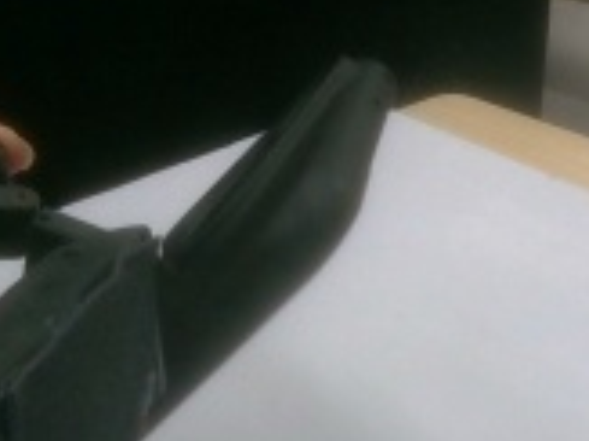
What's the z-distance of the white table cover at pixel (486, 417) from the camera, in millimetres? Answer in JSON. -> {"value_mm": 321}
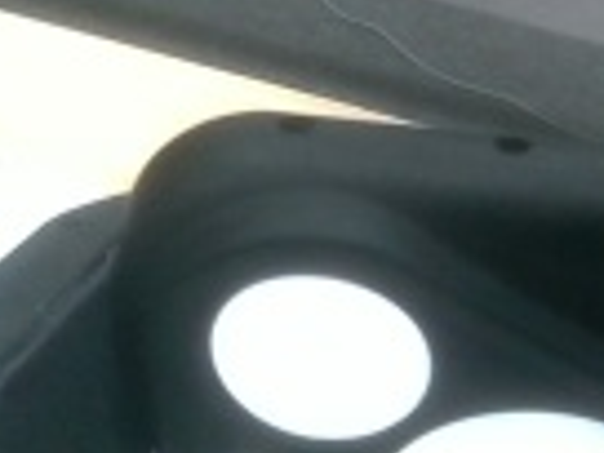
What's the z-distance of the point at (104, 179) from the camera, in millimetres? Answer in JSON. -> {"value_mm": 358}
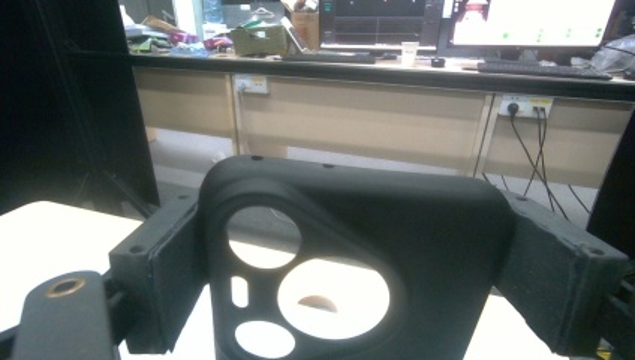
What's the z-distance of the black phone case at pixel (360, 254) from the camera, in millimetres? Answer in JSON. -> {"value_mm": 83}
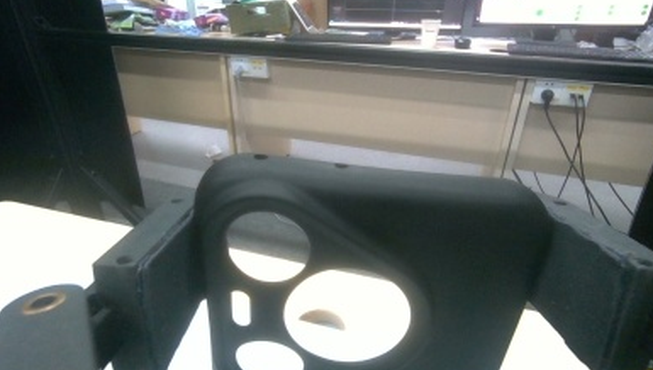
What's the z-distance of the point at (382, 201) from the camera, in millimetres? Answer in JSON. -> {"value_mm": 80}
